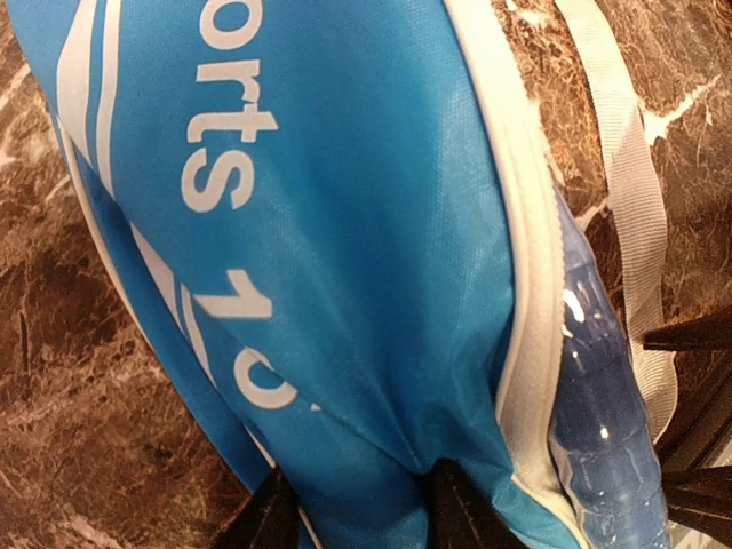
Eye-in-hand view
If the image were displayed upside down on a monitor, which of the white bag strap at <636, 200> or the white zip at <527, 389> would a viewer see further down the screen? the white bag strap
If the gripper's lateral error is its position minus the white bag strap at <636, 200>'s, with rightward positive in the camera view, is that error negative or positive? negative
Where, left or right, would the white zip at <527, 389> be in a left-right mirrored copy of the picture? left
